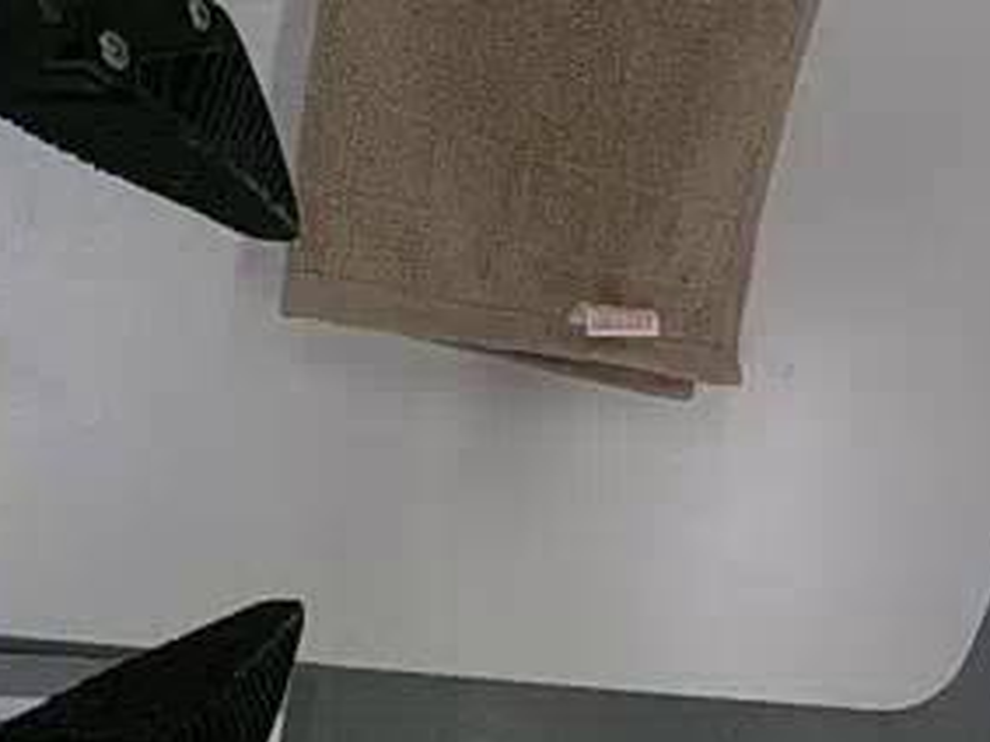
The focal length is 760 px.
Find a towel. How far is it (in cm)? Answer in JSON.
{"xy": [540, 134], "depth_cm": 26.4}
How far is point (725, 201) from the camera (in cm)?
29.1
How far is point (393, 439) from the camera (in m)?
0.285
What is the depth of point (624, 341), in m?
0.290
